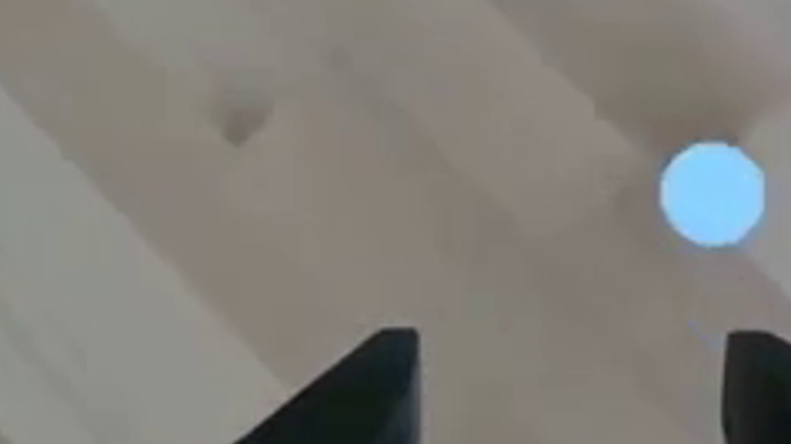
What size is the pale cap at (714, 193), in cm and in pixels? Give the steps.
Physical size: about 2.7 cm
Endpoints: (659, 193), (765, 193)
Size in the image = 765 - 659 = 106 px
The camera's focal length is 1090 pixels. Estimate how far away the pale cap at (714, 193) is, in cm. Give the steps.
Depth = focal length * physical size / size in the image = 1090 * 2.7 / 106 = 27.8 cm
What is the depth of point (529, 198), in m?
0.346
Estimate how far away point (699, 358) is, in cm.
34.1
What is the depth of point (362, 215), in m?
0.357
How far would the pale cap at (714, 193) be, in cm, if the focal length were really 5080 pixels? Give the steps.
Depth = focal length * physical size / size in the image = 5080 * 2.7 / 106 = 129.4 cm
